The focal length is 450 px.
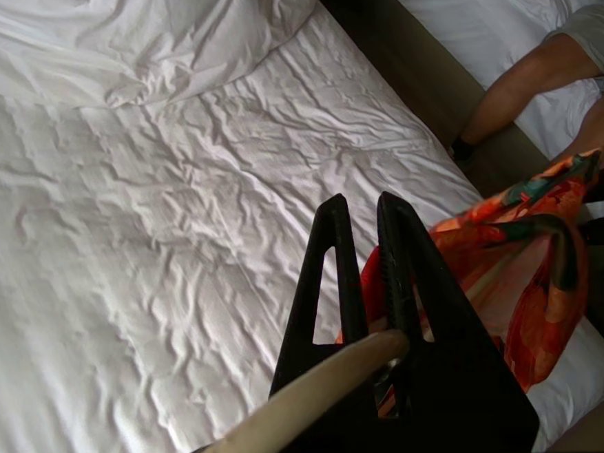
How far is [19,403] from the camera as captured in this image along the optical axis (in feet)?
2.32

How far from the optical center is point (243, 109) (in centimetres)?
105.4

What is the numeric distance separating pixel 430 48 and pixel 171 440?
1.69m

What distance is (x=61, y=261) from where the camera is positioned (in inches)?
32.47

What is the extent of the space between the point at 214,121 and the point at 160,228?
0.29 meters

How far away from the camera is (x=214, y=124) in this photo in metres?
1.02

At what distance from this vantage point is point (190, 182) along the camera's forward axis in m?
0.94

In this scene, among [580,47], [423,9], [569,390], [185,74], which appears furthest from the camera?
[423,9]

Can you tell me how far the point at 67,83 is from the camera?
94.8 cm

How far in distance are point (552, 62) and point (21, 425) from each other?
1.55 meters

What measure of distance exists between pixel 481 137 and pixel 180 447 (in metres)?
1.41

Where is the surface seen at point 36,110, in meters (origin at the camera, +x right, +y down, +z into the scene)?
(-0.564, -0.246, 0.972)

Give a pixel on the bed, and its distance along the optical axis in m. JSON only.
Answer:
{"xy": [89, 216], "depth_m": 0.877}

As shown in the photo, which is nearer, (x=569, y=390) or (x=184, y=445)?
(x=184, y=445)

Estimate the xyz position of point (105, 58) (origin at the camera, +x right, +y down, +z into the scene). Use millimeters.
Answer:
(-398, -340, 922)

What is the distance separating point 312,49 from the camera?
117.9cm

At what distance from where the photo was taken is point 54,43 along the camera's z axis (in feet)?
2.93

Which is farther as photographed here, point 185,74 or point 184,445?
point 185,74
